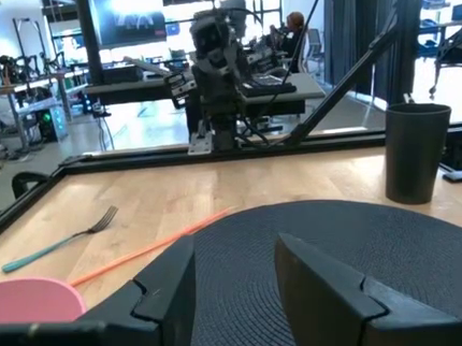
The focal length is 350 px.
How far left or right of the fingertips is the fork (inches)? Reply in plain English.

Around 9.8 inches left.

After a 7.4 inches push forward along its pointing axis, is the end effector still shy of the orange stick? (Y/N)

Y

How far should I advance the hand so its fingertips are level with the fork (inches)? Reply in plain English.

Roughly 11.2 inches ahead of the tips.

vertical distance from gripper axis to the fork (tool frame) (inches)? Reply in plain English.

Target offset 7.6 inches down.

